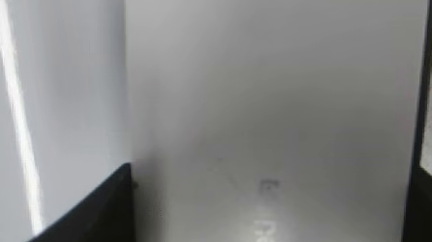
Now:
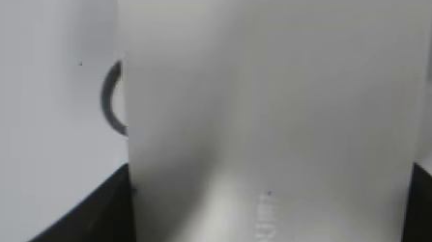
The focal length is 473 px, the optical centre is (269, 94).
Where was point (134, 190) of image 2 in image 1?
on the gripper
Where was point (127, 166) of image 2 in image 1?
on the gripper
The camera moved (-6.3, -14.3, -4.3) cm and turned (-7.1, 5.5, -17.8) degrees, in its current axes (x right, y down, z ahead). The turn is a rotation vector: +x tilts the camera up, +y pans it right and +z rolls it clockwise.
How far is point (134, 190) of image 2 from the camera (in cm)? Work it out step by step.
In image 1: it moves with the camera, so can't triangulate
Depth: about 10.4 cm
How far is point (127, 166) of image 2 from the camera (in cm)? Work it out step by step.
In image 1: it moves with the camera, so can't triangulate
Depth: about 11.2 cm
